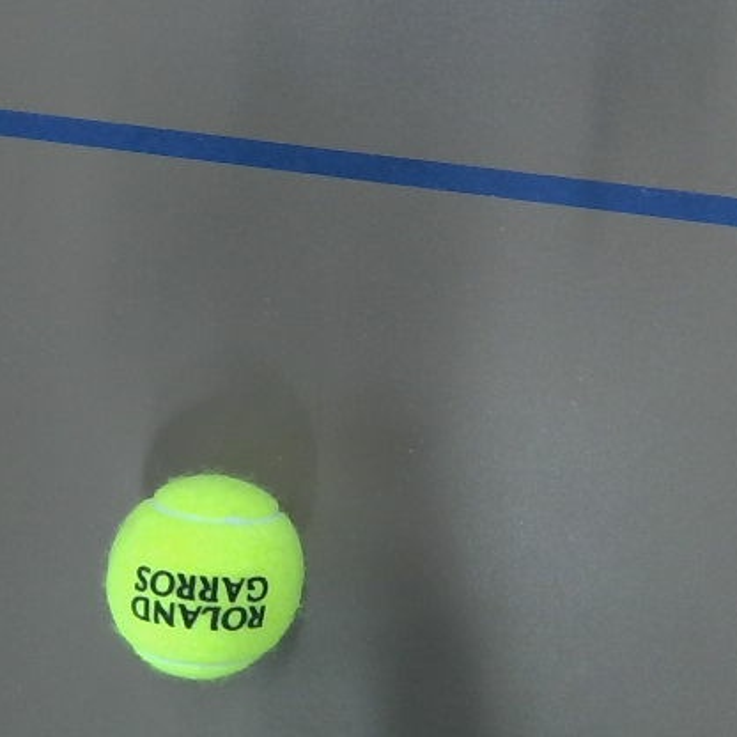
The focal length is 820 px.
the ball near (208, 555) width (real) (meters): 0.07
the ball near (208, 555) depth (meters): 0.27
